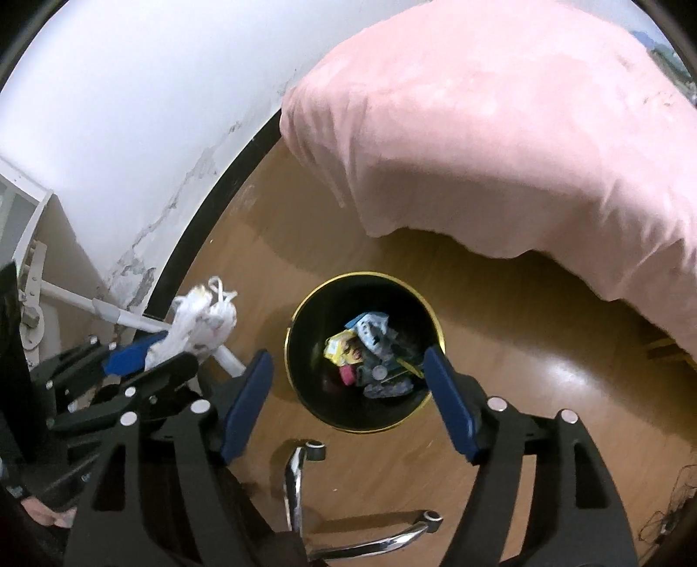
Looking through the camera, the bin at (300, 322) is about 0.422 metres away.
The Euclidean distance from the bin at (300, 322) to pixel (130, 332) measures 0.813 metres.
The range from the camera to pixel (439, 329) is 0.342 metres.
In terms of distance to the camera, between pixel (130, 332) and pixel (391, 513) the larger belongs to pixel (130, 332).
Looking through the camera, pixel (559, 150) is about 0.195 metres away.
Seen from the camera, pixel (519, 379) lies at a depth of 0.477 metres.
